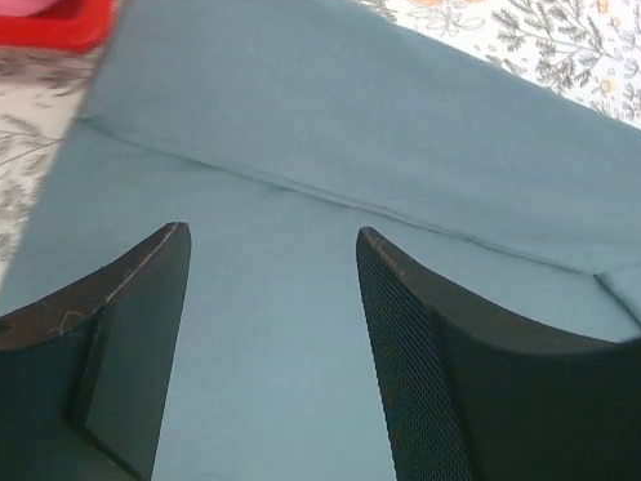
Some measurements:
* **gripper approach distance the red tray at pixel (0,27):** 12 cm
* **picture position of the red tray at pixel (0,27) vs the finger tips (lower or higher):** higher
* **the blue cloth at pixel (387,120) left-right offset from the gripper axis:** 8 cm to the right
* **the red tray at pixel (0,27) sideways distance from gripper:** 13 cm to the left
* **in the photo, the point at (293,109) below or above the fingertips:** above
